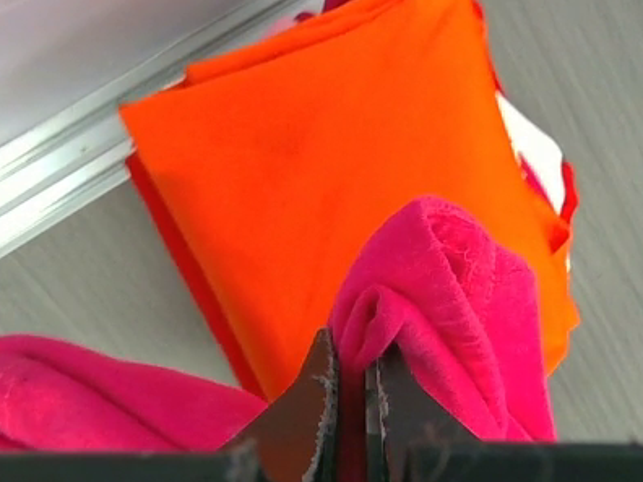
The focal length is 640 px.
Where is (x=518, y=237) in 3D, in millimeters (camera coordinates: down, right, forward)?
(-2, 119, 377)

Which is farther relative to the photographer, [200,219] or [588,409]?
[588,409]

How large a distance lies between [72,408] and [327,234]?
172 mm

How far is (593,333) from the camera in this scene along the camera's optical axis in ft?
1.709

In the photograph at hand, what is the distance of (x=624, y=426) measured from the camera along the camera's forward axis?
0.534m

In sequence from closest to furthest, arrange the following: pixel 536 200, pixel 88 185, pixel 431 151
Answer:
pixel 431 151, pixel 536 200, pixel 88 185

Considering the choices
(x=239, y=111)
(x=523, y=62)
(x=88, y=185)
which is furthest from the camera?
(x=523, y=62)

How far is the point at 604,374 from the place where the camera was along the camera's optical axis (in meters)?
0.526

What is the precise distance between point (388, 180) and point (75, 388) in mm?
206

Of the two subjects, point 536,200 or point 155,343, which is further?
point 155,343

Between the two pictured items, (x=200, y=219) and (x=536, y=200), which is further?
(x=536, y=200)

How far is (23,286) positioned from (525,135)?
0.356 m

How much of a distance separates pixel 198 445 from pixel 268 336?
0.149 meters

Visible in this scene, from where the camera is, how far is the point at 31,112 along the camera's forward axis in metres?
0.400

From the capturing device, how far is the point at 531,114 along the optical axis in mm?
495

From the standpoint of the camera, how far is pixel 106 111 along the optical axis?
0.450 meters

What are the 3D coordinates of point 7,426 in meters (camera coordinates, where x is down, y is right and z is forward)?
(0.053, -0.089, 0.186)

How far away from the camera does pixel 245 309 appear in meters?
0.328

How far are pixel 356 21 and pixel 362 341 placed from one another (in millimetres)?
245

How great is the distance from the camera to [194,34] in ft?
1.541

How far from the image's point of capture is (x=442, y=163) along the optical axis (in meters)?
0.363

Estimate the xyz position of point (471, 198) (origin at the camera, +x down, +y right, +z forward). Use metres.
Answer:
(-0.024, 0.088, 0.368)

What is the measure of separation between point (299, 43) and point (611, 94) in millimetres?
309
